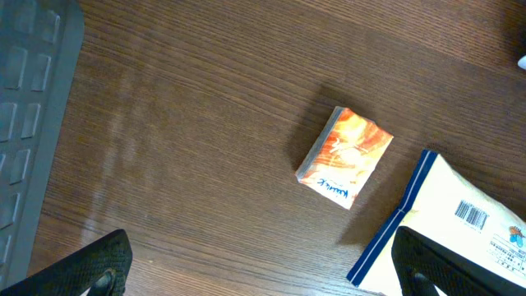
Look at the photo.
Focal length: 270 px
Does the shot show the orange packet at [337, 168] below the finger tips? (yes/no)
No.
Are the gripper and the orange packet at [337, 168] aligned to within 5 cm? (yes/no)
no
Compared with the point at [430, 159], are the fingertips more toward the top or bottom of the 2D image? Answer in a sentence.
The fingertips are closer to the bottom edge than the point at [430, 159].
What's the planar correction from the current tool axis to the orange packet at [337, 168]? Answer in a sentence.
To center the orange packet at [337, 168] on the tool axis, the gripper moves 2.4 in to the right and 1.6 in down.
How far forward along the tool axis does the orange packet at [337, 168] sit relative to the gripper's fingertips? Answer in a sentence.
The forward distance from the fingertips along the tool axis to the orange packet at [337, 168] is 4.8 in.
